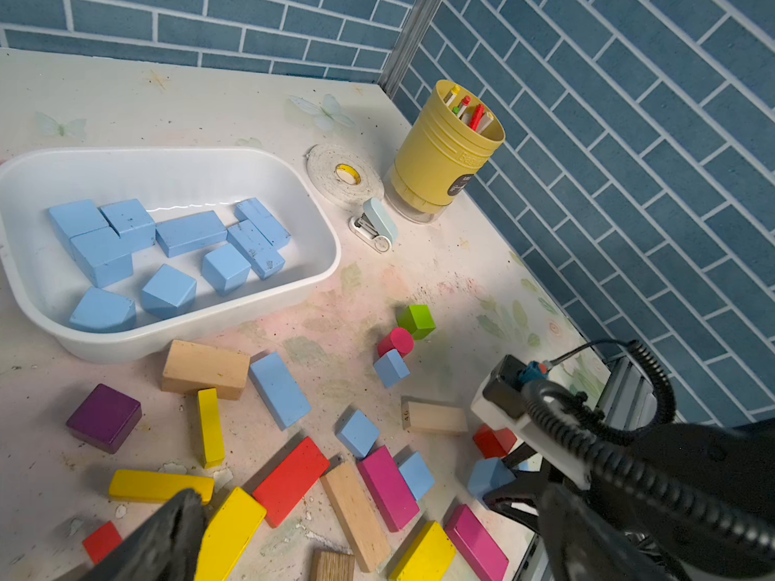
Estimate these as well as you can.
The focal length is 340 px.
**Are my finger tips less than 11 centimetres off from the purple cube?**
no

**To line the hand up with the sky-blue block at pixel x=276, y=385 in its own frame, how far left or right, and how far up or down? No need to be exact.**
left by 8 centimetres, then down by 11 centimetres

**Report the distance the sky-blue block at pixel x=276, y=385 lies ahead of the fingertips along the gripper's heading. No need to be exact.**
17 centimetres

